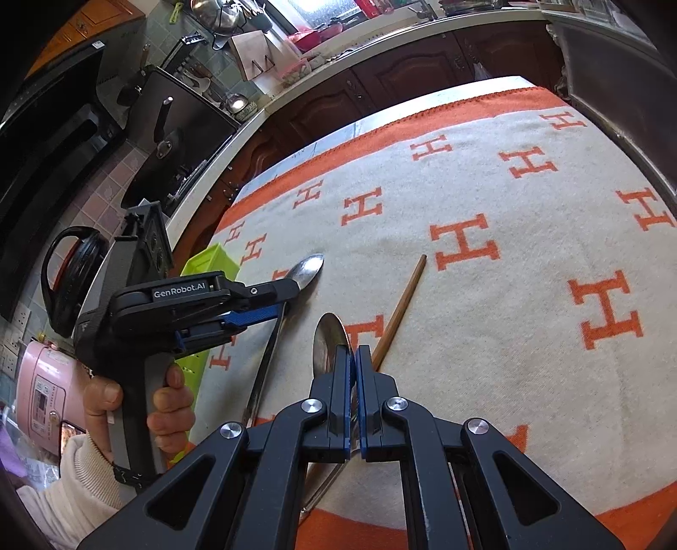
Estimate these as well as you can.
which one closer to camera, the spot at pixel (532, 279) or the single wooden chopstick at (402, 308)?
spot at pixel (532, 279)
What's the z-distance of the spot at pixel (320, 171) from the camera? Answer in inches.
14.1
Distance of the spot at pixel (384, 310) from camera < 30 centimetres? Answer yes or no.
Yes.
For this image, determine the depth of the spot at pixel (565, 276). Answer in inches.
4.7
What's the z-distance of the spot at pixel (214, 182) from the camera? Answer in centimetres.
55.0
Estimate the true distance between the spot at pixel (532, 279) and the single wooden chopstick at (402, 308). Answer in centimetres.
9.0
